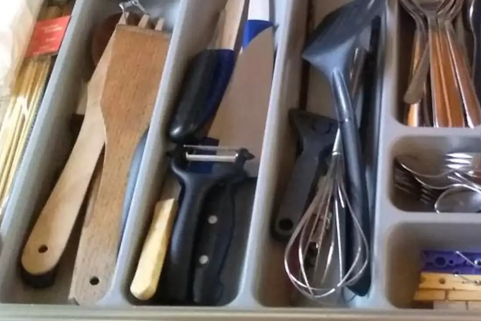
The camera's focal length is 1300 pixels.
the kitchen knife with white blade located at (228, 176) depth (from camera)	3.8 ft
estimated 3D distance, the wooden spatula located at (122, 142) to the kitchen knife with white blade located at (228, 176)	0.4 ft
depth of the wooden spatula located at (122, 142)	3.9 ft
